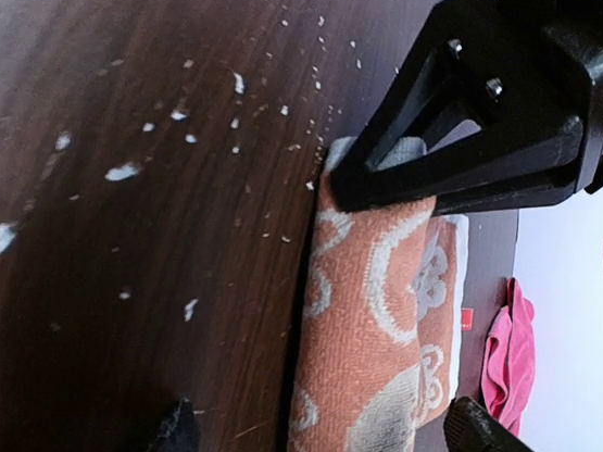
How far do the arm's fingertips sit from the orange towel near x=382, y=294?
4.2 cm away.

